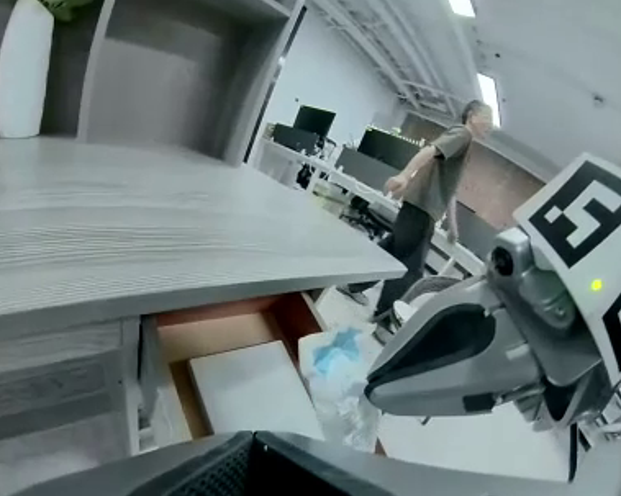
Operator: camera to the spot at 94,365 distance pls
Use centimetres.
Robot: ~11.6 cm
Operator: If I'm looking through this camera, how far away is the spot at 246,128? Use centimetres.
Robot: ~42.6 cm
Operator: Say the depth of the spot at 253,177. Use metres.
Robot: ~0.397 m
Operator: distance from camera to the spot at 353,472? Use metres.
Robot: ~0.052 m
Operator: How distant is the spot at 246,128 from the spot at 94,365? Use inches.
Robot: ~16.8 in
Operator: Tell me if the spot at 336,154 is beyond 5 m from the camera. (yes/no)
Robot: No
